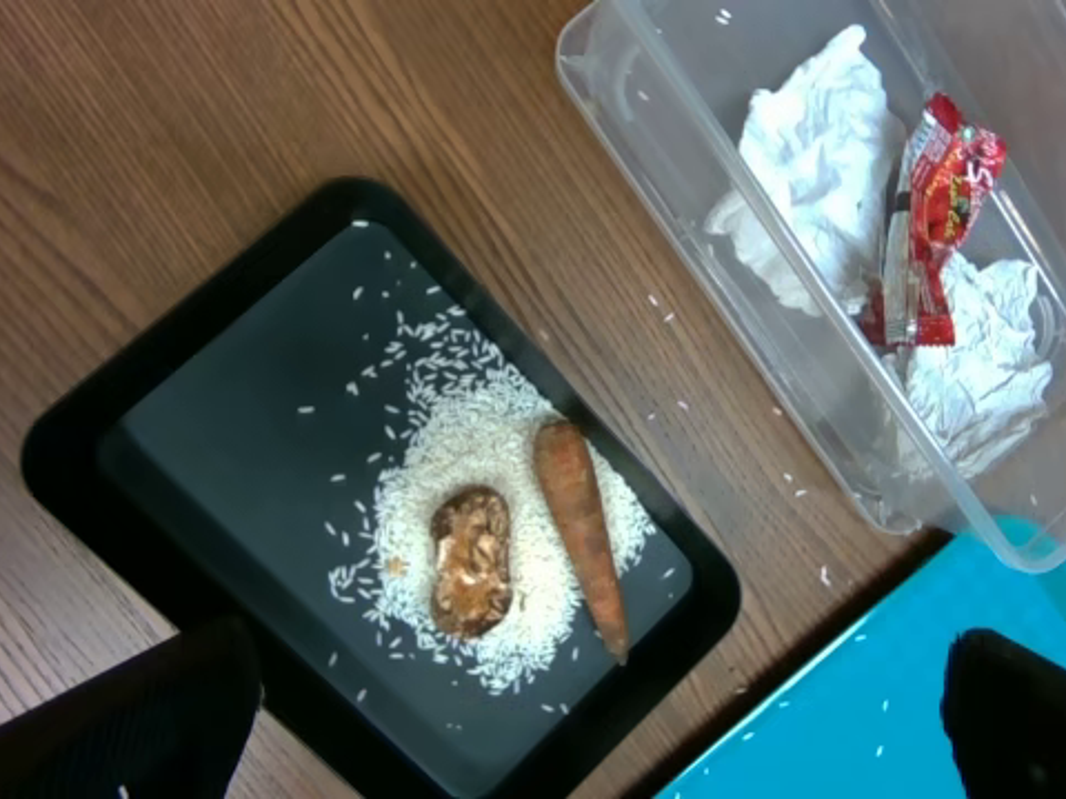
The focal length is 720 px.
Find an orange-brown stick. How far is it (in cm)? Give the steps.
Location: (560, 444)
Edge pixels: (552, 425), (619, 662)
Span in the image = sqrt((619 - 552)**2 + (662 - 425)**2) = 246 px
Actual span ~ 12.4 cm
Depth = focal length * actual span / span in the image = 720 * 12.4 / 246 = 36.3 cm
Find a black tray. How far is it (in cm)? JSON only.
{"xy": [180, 464], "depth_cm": 31.9}
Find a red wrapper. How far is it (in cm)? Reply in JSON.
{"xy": [953, 154], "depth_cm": 37.0}
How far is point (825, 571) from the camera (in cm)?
39.3
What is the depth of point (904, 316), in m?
0.333
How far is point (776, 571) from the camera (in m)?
0.387
